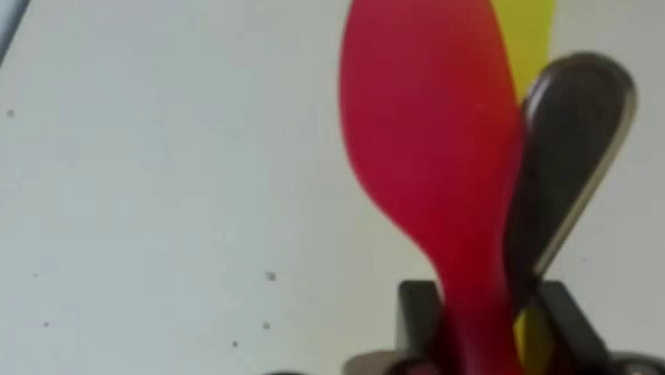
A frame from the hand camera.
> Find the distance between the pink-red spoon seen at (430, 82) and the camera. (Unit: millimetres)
about 160 millimetres
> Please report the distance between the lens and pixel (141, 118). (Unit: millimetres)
about 220 millimetres
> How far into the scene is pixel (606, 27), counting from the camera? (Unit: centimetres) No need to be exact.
about 22 centimetres
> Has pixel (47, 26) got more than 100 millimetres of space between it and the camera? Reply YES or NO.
YES
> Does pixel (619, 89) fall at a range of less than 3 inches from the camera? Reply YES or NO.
NO
